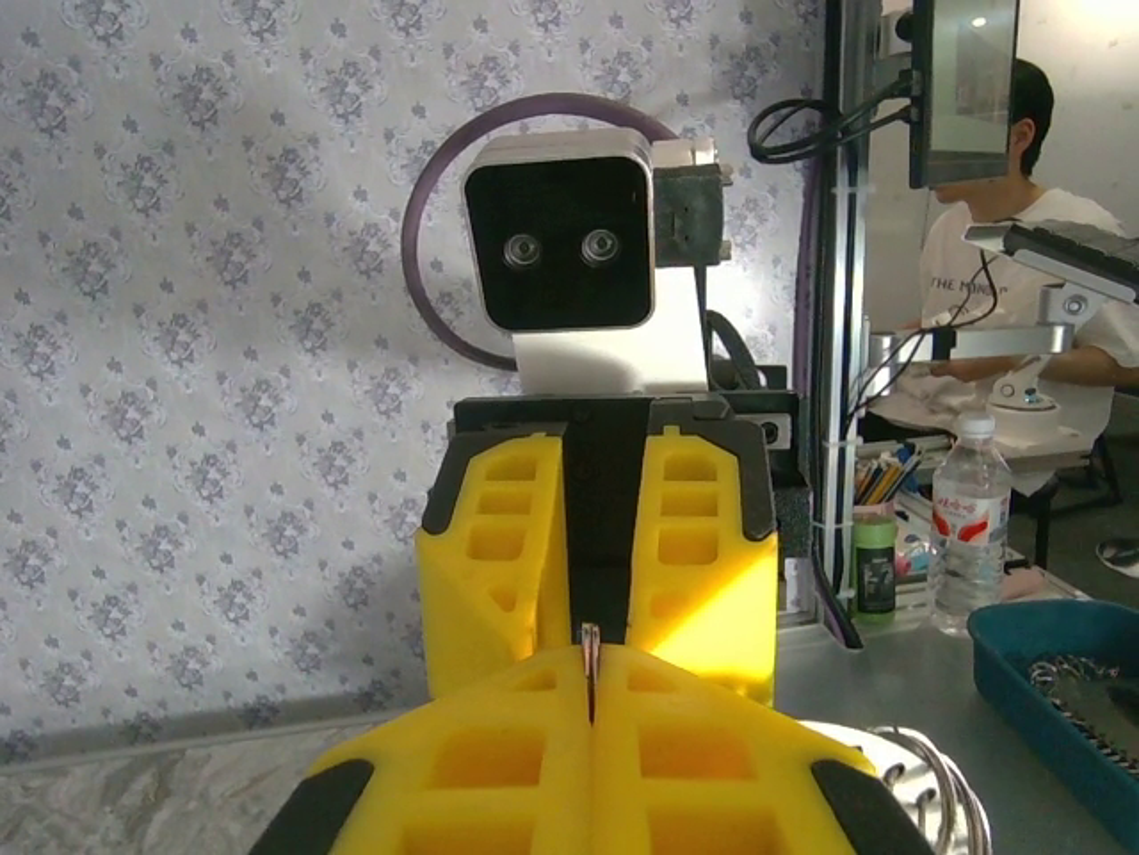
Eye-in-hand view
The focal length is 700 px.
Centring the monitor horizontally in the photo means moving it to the left.
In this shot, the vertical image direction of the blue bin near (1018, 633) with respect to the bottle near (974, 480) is down.
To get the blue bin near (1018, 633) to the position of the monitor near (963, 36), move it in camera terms 113 millimetres to the left, 479 millimetres up and 113 millimetres back.
